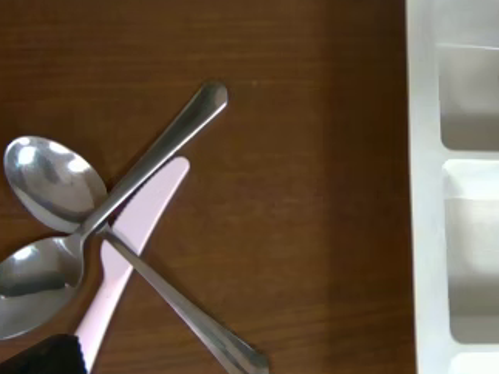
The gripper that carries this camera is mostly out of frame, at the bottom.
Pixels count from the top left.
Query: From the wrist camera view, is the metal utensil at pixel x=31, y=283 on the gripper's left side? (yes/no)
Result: yes
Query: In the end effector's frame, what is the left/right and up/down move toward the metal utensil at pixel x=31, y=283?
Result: 15.9 cm left; 9.5 cm down
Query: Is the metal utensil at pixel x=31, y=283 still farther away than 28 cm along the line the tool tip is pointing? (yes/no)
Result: no
